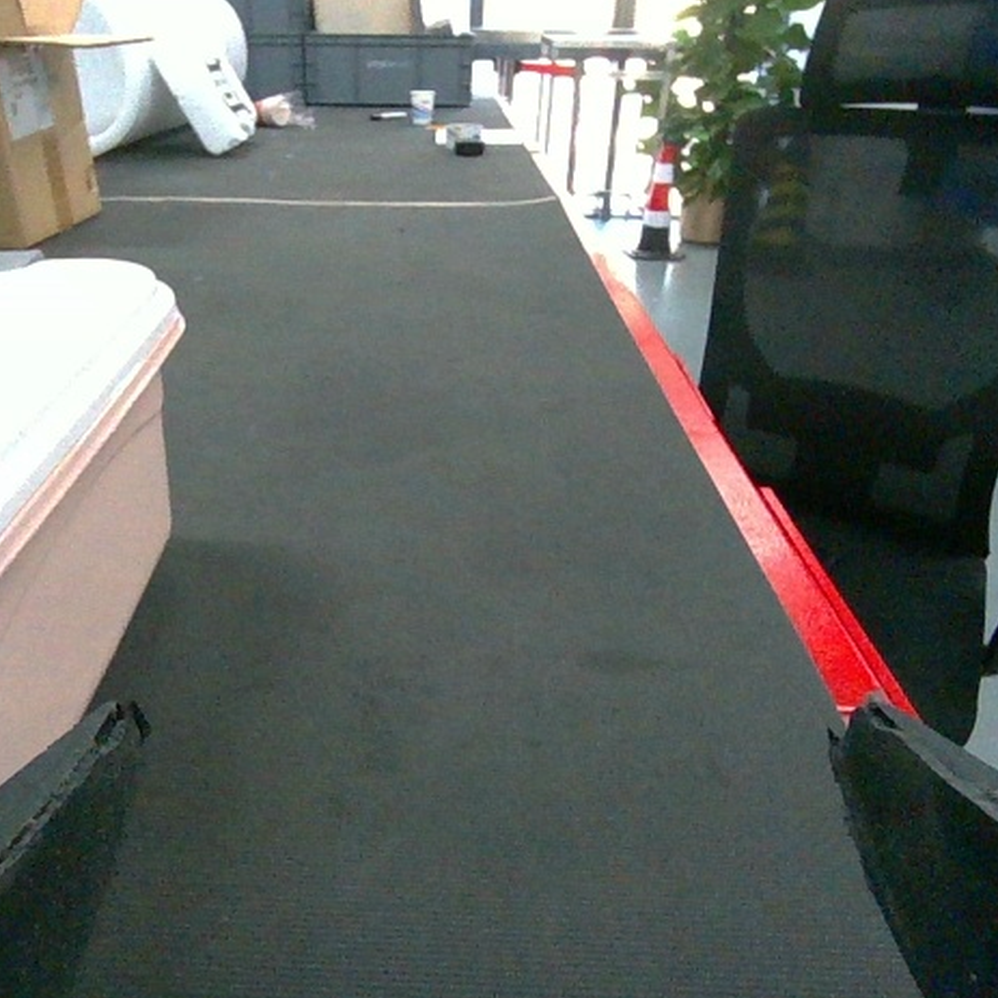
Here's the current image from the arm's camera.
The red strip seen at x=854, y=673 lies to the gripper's right.
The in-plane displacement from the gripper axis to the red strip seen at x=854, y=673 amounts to 8.4 inches to the right and 8.2 inches down.
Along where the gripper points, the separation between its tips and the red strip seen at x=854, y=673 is 10.5 inches.
